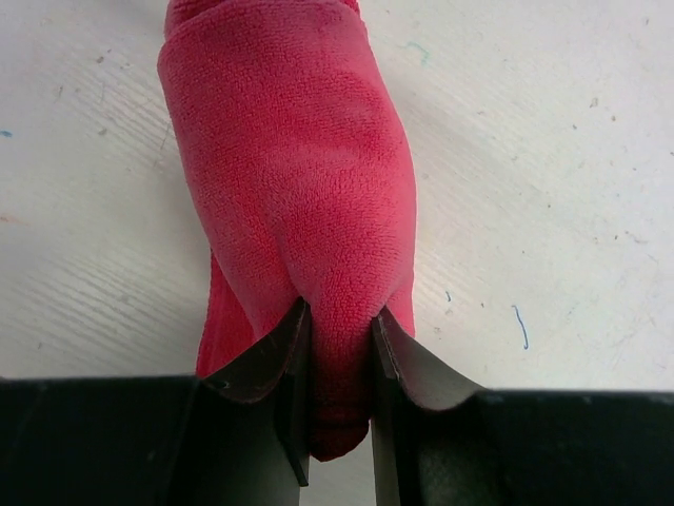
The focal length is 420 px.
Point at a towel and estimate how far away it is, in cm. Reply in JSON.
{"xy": [293, 147], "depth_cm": 13.4}
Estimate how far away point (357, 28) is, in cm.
14.7
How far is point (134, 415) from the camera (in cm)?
3.2
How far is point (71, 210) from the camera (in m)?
0.174
